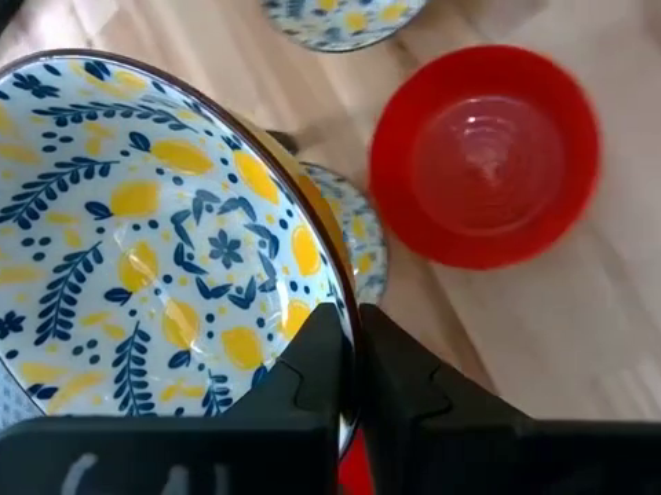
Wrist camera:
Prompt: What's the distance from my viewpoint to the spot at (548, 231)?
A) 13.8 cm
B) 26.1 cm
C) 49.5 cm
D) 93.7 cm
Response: B

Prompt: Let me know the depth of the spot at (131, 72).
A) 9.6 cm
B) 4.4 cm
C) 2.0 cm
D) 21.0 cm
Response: A

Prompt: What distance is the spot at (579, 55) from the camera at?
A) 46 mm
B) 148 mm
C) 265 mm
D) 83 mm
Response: C

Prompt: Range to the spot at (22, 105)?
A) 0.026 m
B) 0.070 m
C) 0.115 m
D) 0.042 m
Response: C

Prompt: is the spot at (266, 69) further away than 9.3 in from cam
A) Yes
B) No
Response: A

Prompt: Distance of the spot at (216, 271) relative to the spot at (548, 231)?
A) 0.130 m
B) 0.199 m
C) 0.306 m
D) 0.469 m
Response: B

